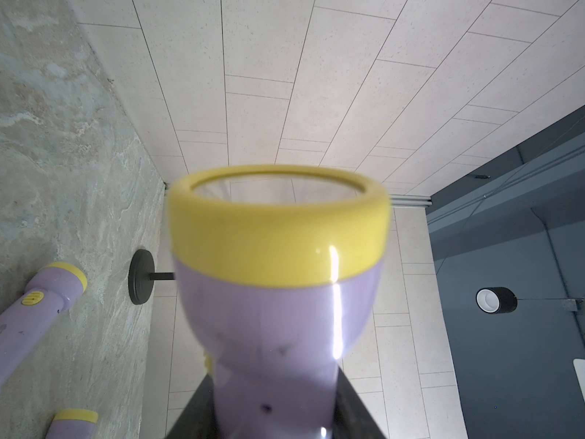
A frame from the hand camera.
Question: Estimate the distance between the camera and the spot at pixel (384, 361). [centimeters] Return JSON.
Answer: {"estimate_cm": 76.6}

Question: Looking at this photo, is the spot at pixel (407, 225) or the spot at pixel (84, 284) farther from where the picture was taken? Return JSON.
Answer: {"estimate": "spot at pixel (407, 225)"}

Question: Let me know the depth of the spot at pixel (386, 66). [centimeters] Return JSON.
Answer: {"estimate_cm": 45.7}

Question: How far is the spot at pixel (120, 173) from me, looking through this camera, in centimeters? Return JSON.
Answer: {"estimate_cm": 43.0}

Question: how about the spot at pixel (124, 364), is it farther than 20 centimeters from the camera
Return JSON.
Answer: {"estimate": true}

